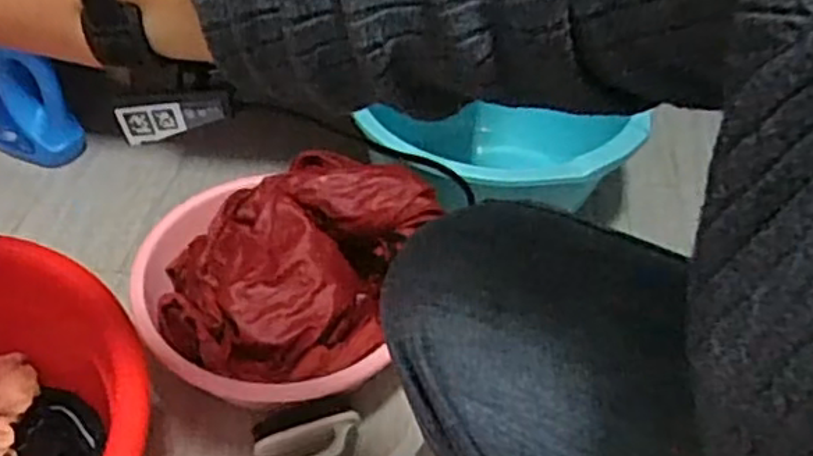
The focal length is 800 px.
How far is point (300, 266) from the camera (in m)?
0.809
